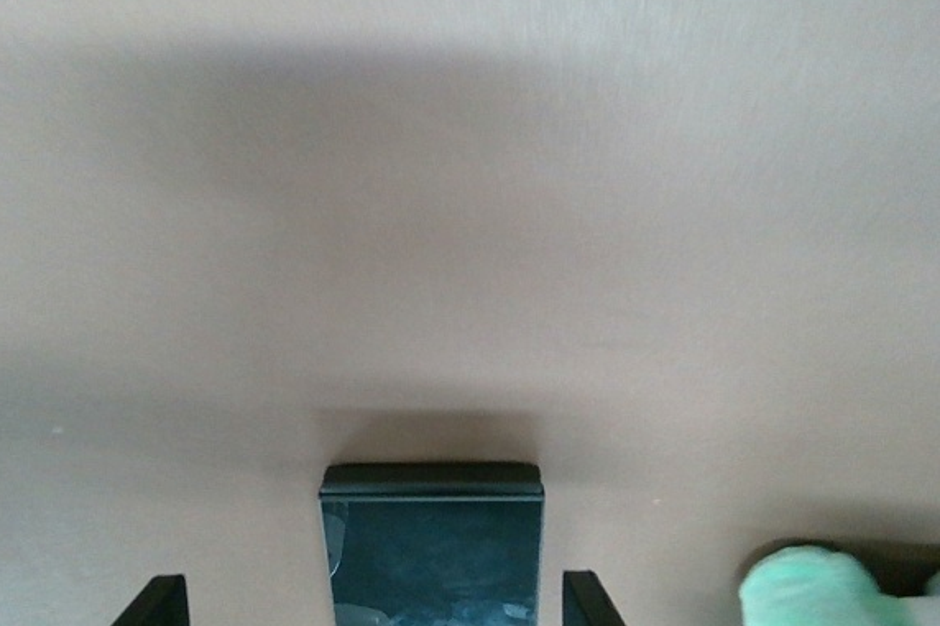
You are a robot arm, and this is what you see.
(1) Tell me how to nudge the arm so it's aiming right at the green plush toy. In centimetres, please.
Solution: 13.1 centimetres to the right; 2.4 centimetres down
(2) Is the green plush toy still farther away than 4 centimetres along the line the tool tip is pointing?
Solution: No
